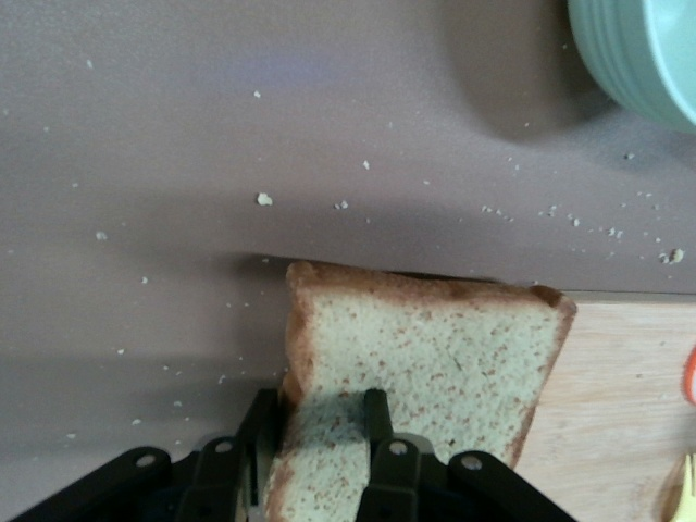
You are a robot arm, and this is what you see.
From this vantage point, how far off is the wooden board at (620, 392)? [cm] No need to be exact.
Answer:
22 centimeters
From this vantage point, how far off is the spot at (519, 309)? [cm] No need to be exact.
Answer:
16 centimeters
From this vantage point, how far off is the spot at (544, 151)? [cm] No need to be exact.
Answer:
18 centimeters
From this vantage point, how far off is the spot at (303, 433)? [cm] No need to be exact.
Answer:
15 centimeters
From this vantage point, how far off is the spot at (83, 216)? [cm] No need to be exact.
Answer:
14 centimeters
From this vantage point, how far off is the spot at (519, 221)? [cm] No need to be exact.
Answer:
19 centimeters
